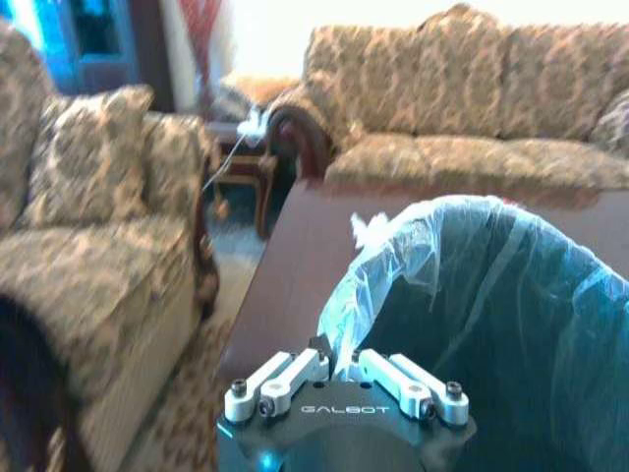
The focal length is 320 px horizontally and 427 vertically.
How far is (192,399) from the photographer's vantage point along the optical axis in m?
1.141

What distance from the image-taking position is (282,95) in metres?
1.687

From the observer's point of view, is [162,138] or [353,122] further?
[353,122]

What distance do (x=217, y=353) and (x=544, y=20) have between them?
2.489 m

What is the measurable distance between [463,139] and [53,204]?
200.9 cm

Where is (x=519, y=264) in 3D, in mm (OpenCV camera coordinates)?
(150, 15, 237)

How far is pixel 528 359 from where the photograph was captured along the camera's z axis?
242 mm

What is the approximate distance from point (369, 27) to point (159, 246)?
1.623 meters

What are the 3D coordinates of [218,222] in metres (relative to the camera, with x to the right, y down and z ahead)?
(-0.643, -0.070, 2.018)

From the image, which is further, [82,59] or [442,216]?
[82,59]

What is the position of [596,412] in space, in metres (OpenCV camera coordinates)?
(0.187, 0.089, 0.213)

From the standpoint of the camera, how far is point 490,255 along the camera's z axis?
0.795 feet

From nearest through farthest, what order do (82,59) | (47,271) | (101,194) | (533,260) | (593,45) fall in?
(533,260) → (47,271) → (101,194) → (593,45) → (82,59)

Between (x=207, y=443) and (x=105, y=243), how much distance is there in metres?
0.578

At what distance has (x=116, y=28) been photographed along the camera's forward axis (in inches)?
80.89

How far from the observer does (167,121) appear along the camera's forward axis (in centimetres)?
123.3

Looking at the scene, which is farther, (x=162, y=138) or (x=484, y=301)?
(x=162, y=138)

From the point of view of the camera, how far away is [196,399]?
1.141 metres

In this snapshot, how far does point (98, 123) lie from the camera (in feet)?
3.635

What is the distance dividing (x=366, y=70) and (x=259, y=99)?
0.684 m

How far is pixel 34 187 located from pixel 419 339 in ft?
4.546

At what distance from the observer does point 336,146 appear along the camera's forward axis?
66.57 inches

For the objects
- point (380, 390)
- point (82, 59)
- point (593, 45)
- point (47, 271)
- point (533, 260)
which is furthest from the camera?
point (82, 59)
